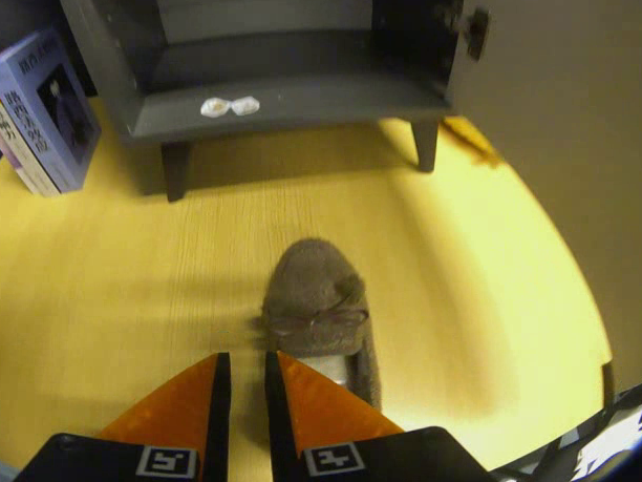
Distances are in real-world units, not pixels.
What's the as-the-crow-flies distance from pixel (x=305, y=43) to pixel (x=337, y=58)?
70 millimeters
In this picture, how far from the camera is pixel (x=168, y=172)?
339 millimeters
Could you tell me how far apart pixel (x=439, y=100) and pixel (x=186, y=243) really are?
317 millimeters
Find the depth of pixel (x=439, y=100).
316 millimeters
How far are pixel (x=22, y=377) and pixel (x=168, y=172) from each other?
310 millimeters
Which is farther from the spot the photo was taken from, pixel (x=51, y=200) or pixel (x=22, y=377)?
pixel (x=51, y=200)
Tell me the distance from the viewpoint to pixel (x=186, y=243).
338 millimeters
How far from the camera would you say pixel (x=337, y=58) is?
368 millimeters
